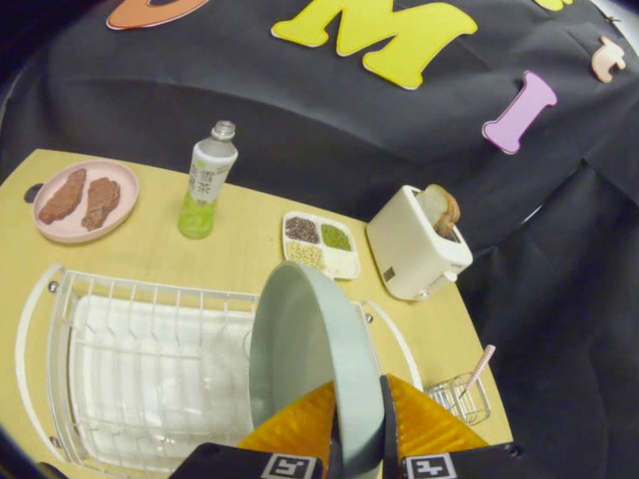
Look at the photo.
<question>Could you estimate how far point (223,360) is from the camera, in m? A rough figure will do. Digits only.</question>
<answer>0.31</answer>
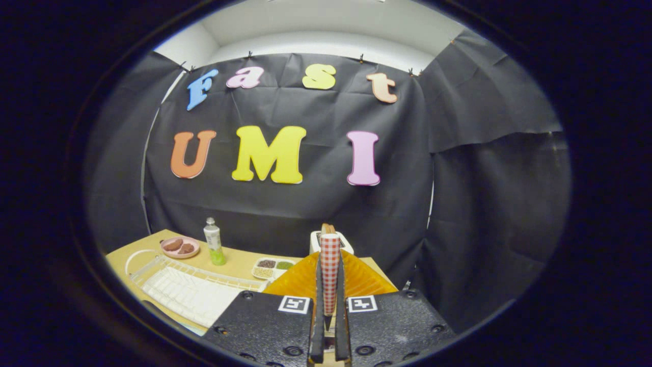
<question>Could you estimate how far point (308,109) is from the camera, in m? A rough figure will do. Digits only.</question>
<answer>0.73</answer>
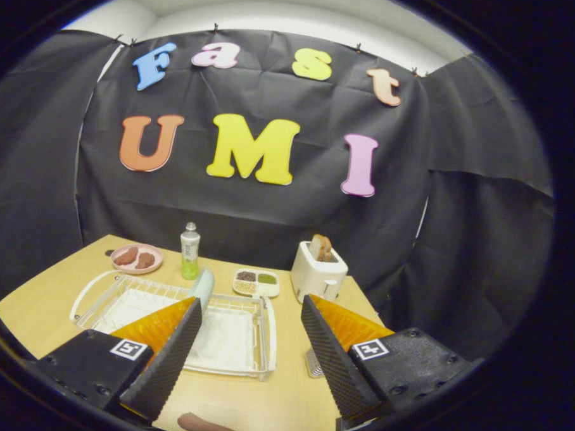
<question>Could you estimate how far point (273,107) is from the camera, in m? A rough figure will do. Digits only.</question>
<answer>0.72</answer>
